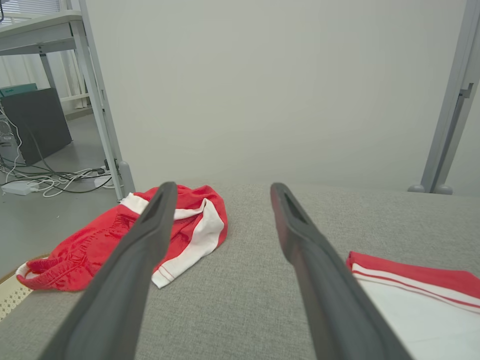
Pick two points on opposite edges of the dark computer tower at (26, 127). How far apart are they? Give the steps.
Actual size: about 43.5 cm
Edge pixels: (16, 94), (37, 161)
Apparent size = sqrt((37 - 16)^2 + (161 - 94)^2) = 70 px
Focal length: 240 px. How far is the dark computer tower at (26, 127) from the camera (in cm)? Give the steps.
Distance = focal length * actual size / apparent size = 240 * 43.5 / 70 = 149.1 cm
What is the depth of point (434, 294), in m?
0.204
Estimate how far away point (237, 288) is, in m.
0.238
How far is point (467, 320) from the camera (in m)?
0.184
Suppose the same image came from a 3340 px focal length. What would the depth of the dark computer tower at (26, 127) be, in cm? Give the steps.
Distance = focal length * actual size / apparent size = 3340 * 43.5 / 70 = 2075.6 cm
